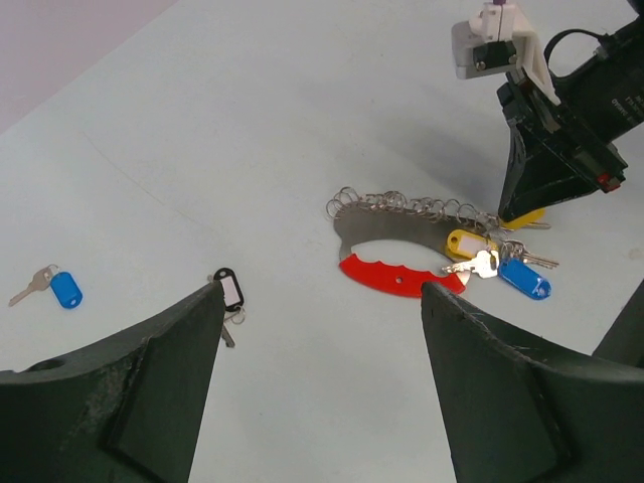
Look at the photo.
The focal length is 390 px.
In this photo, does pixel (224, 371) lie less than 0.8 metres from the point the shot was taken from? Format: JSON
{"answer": true}
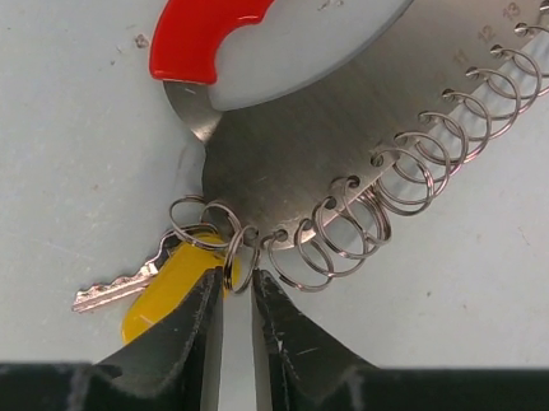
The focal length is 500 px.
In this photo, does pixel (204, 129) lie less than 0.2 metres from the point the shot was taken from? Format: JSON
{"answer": true}
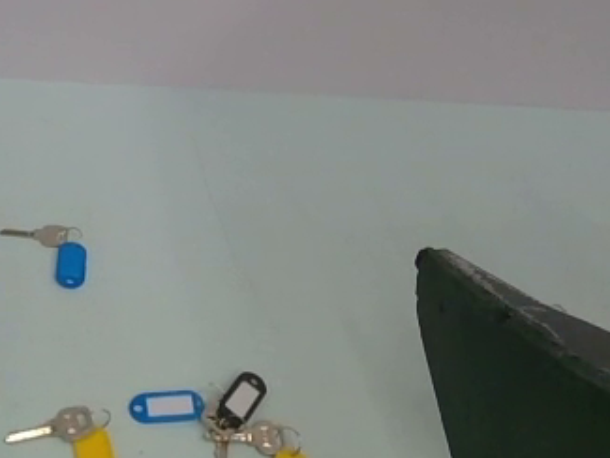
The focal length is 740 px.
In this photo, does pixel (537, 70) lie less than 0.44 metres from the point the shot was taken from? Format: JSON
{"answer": false}
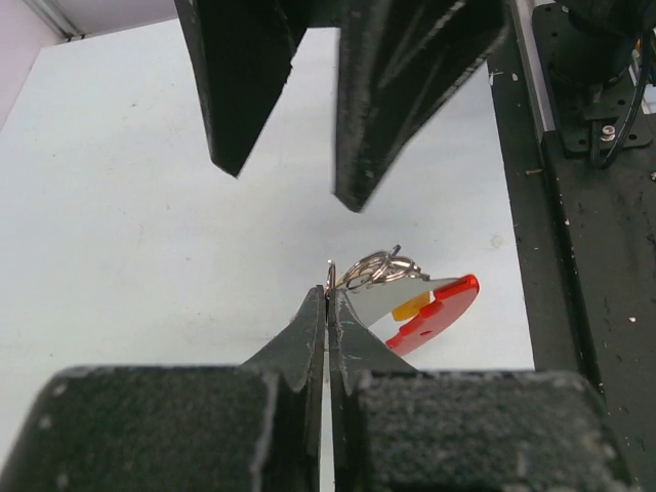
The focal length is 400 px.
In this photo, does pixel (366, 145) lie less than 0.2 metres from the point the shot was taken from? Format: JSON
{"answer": true}
